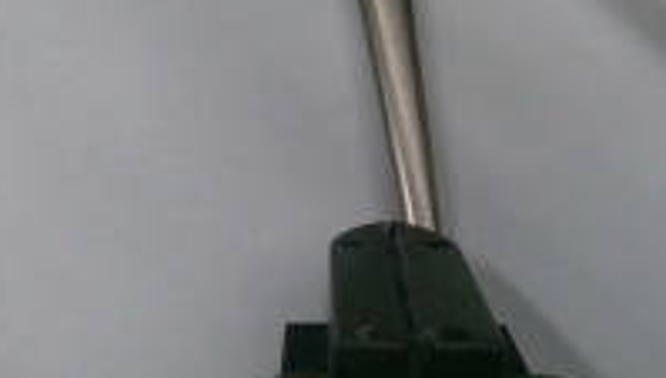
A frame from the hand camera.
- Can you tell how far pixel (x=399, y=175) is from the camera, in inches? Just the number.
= 4.6
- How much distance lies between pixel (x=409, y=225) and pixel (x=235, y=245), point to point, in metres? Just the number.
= 0.027
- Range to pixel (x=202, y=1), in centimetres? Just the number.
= 12.4
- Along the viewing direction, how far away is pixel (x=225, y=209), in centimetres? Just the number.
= 11.4
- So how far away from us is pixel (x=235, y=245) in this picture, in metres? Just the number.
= 0.112
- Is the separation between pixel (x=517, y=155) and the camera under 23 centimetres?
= Yes
